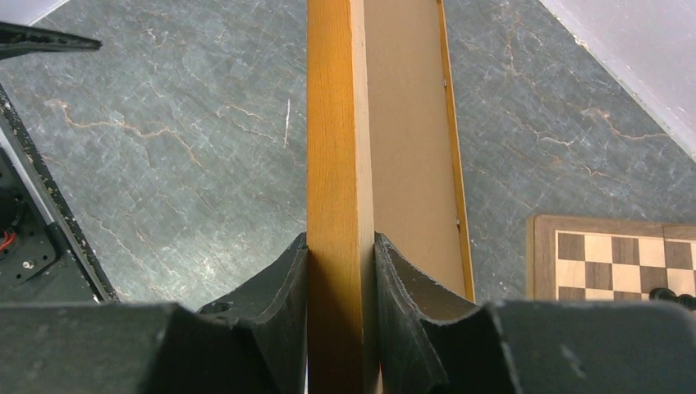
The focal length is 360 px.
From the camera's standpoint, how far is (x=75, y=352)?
1.22 inches

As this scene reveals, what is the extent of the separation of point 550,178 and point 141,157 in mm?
547

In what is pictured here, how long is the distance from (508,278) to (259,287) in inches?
16.38

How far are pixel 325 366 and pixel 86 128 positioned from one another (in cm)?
55.6

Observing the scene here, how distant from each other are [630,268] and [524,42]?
31.6 cm

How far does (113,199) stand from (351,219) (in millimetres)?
483

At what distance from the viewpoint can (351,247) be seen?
0.390 ft

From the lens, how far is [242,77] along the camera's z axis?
1.643 ft

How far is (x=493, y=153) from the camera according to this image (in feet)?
1.508

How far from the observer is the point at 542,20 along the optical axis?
48.7 centimetres

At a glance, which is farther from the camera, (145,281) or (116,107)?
(116,107)

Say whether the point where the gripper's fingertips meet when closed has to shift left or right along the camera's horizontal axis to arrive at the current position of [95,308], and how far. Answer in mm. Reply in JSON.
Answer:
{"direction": "left", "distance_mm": 23}

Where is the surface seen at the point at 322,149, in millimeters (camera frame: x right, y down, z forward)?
(-9, -18, 130)

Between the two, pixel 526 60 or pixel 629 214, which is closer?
pixel 629 214

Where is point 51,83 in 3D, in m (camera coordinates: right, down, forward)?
(-0.437, -0.171, 0.521)

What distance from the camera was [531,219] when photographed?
427 mm

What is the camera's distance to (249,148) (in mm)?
482

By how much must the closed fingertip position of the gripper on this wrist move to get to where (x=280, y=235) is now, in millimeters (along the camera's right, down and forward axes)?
(-84, 30, 309)

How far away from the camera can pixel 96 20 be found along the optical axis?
0.534 m

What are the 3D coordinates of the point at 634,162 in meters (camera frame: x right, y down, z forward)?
(0.366, -0.045, 0.446)

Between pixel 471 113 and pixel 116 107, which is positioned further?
pixel 116 107

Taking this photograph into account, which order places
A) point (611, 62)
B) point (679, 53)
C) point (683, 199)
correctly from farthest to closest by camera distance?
point (611, 62), point (683, 199), point (679, 53)

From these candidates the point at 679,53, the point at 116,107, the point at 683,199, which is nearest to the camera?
the point at 679,53

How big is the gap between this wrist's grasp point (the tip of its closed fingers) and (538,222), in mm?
353

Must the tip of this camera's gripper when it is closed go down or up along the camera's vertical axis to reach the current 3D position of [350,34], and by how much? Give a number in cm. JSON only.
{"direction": "up", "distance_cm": 7.9}

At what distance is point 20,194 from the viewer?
483 millimetres

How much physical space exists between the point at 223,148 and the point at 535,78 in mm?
433
